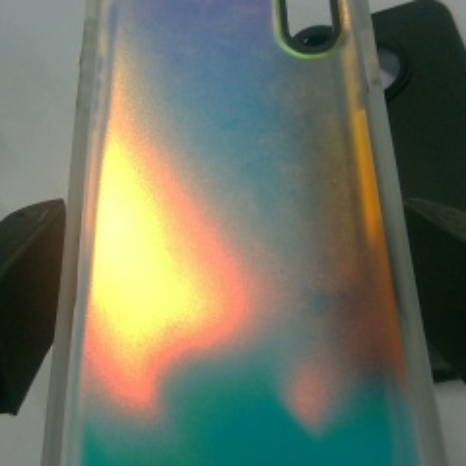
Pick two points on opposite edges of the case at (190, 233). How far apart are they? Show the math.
True size ≈ 7.2 cm
Endpoints: (68, 233), (406, 233)
Apparent size = 406 − 68 = 338 px
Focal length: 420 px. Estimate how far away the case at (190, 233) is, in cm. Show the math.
Depth = focal length × true size ÷ apparent size = 420 × 7.2 ÷ 338 = 8.9 cm
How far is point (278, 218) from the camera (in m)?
0.088
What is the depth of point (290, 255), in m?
0.086
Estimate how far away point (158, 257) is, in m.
0.087
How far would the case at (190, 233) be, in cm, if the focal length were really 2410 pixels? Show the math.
Depth = focal length × true size ÷ apparent size = 2410 × 7.2 ÷ 338 = 51.3 cm
